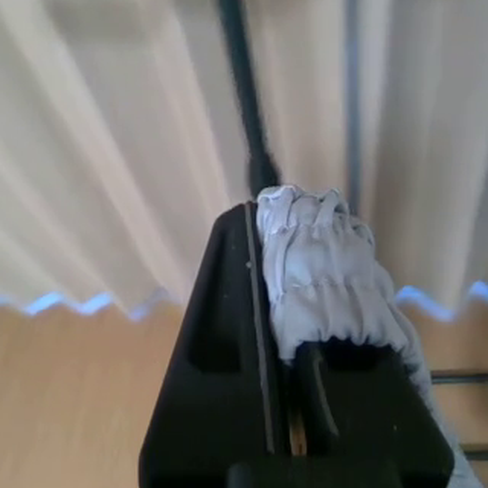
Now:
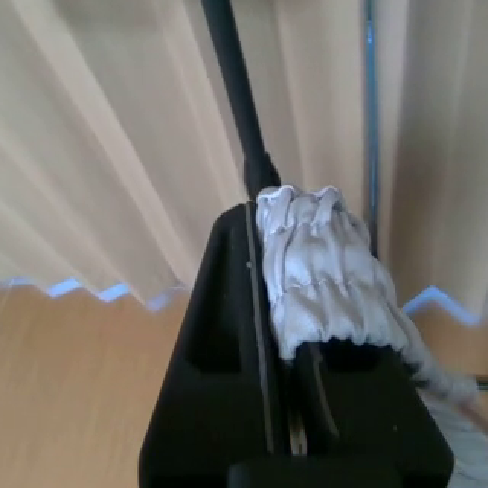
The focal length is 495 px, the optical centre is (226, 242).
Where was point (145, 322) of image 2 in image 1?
[127, 332]
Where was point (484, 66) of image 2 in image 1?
[455, 73]
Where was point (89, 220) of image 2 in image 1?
[73, 230]
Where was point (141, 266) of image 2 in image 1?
[123, 276]
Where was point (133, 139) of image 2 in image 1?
[121, 148]
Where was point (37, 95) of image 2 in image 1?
[26, 105]
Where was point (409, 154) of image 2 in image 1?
[388, 157]
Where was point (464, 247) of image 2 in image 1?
[438, 245]
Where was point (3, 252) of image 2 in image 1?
out of view
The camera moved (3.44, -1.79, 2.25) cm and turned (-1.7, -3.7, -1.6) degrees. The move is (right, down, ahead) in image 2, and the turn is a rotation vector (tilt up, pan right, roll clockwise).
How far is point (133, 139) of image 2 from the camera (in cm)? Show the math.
Same point in image 1: (121, 148)
Lens distortion: small
Corrected for the turn = (121, 148) rotated by (1.7, 3.7, 1.6) degrees = (156, 131)
Parallax in x = 156 - 133 = 23 px
Pixels from centre = 156 - 226 = -70 px
Depth = (focal length × move right - pixels from centre × move ahead) / parallax = (495 × 3.44 - (-70) × 2.25) / 23 = (1702.8 - (-157.5)) / 23 = 1860.3 / 23 = 80.9 cm
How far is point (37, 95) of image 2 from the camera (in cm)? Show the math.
Same point in image 1: (26, 105)
Lens distortion: small
Corrected for the turn = (26, 105) rotated by (1.7, 3.7, 1.6) degrees = (65, 87)
Parallax in x = 65 - 37 = 28 px
Pixels from centre = 65 - 226 = -161 px
Depth = (focal length × move right - pixels from centre × move ahead) / parallax = (495 × 3.44 - (-161) × 2.25) / 28 = (1702.8 - (-362.25)) / 28 = 2065.05 / 28 = 73.8 cm
